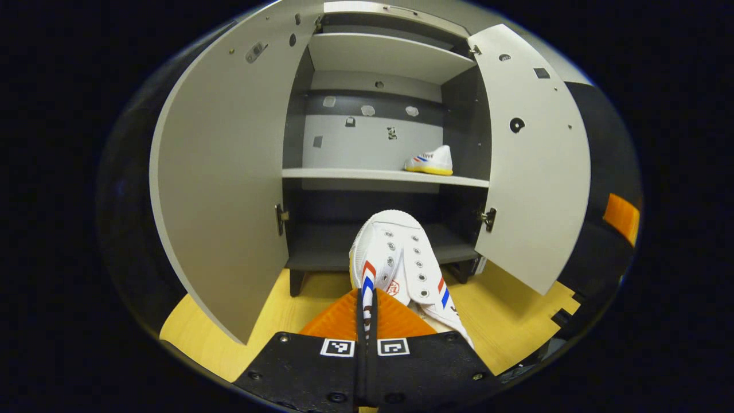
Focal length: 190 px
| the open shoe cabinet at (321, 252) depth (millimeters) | 383 |
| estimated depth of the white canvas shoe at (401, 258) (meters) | 0.18 |
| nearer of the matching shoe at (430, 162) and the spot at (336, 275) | matching shoe at (430, 162) |
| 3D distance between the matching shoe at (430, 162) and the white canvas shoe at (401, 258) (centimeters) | 28 |
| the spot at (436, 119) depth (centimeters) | 58 |
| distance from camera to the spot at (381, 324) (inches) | 3 |
